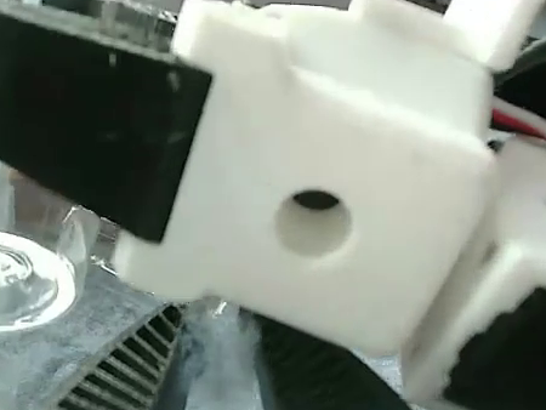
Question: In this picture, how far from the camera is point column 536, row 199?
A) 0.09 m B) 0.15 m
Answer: A

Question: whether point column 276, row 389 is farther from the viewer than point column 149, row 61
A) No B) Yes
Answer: B

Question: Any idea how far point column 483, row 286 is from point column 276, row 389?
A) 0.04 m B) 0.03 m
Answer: A

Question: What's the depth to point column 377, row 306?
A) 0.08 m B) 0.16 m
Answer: A

